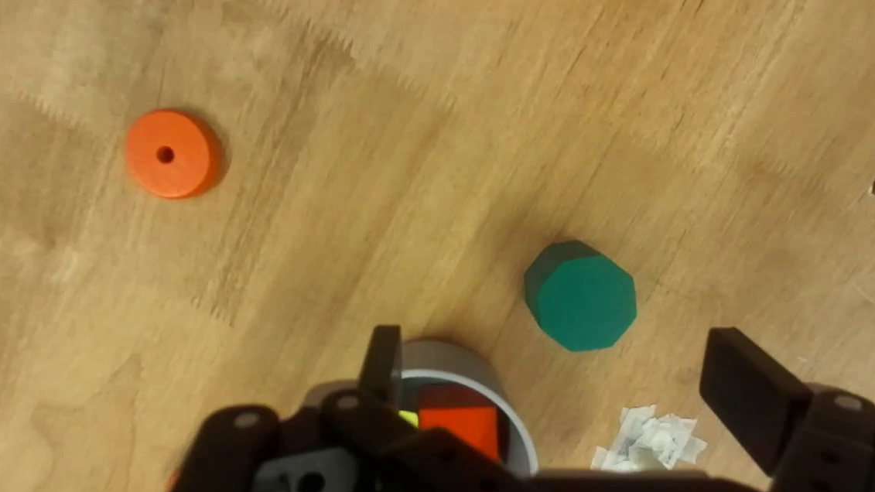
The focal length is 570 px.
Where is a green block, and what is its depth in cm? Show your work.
Position in the image: (583, 298)
Opposite edges: (548, 336), (609, 258)
Apparent span = √((609 - 548)² + (336 - 258)²) = 99 px
True span ≈ 3.7 cm
Distance = focal length · true span / apparent span = 570 · 3.7 / 99 = 21.3 cm
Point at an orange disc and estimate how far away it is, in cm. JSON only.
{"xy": [170, 158], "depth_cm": 24.1}
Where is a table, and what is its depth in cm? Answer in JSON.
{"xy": [335, 200], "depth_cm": 24.8}
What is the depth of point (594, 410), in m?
0.266
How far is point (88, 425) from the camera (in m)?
0.272
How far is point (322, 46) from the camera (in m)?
0.235
